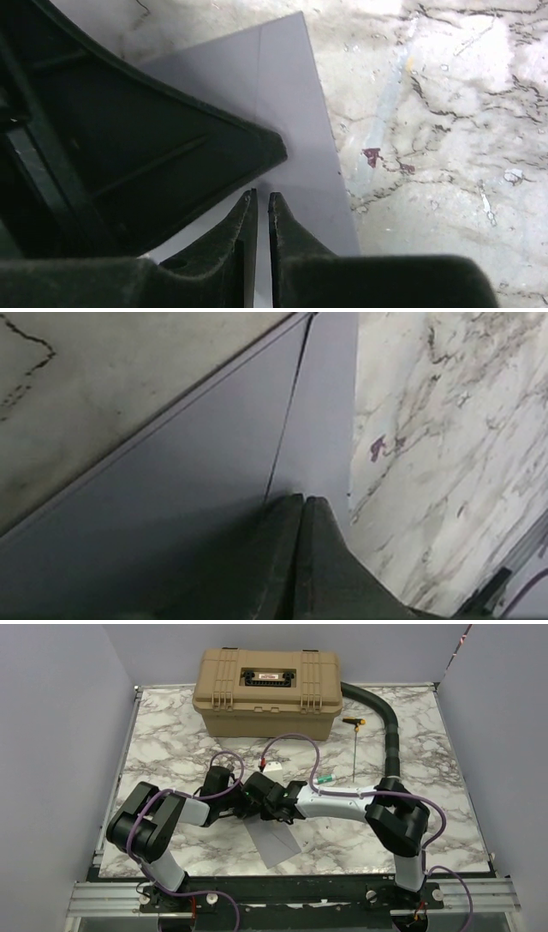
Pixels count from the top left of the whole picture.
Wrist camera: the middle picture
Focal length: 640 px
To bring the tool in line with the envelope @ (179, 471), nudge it left.
